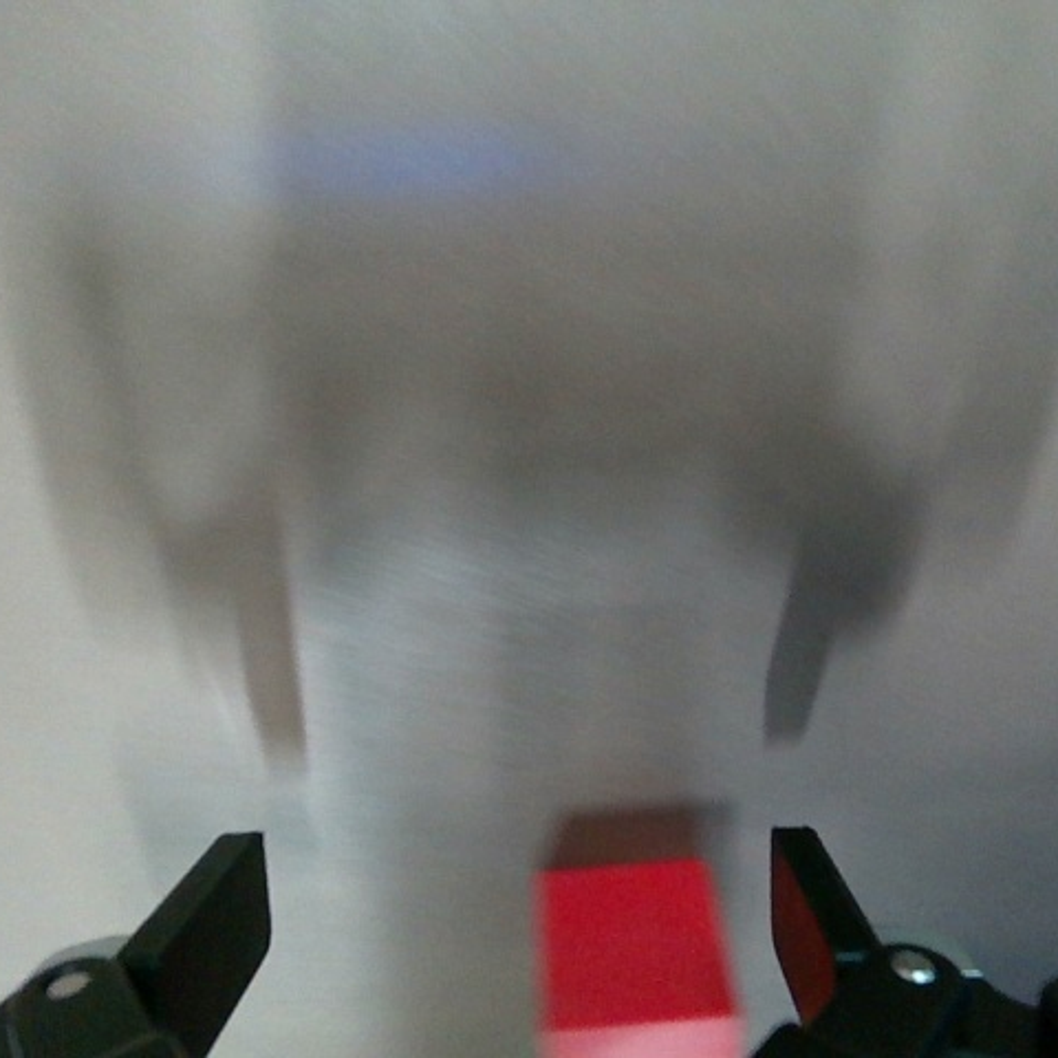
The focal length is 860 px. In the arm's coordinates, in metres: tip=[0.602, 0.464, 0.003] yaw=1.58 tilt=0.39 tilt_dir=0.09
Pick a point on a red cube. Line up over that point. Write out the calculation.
Red cube: at (627, 951)
Going straight down, the gripper lands at: (520, 814)
Error right in the picture ≈ 0.020 m
Error up in the picture ≈ -0.016 m
Picture right, in the arm's axes = (cos(yaw), sin(yaw)) = (cos(1.58), sin(1.58)) = (-0.009, 1.000)
Picture up, in the arm's axes = (-sin(yaw), cos(yaw)) = (-1.000, -0.009)
Move = error right × picture right + error up × picture up = 0.020 × (-0.009, 1.000) + (-0.016) × (-1.000, -0.009) = (0.016, 0.020) m
Goal = tip + move = (0.602, 0.464) + (0.016, 0.020) = (0.618, 0.484) m
Length of the move = √(0.016² + 0.020²) = 0.026 m
Lined up before the move (within 0.02 m)? 0.026 ≥ 0.02, so no
